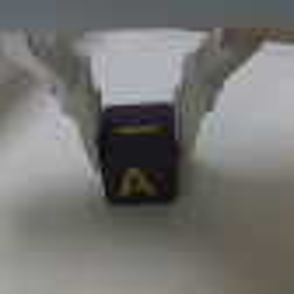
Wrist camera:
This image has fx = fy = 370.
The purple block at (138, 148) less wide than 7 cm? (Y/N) Y
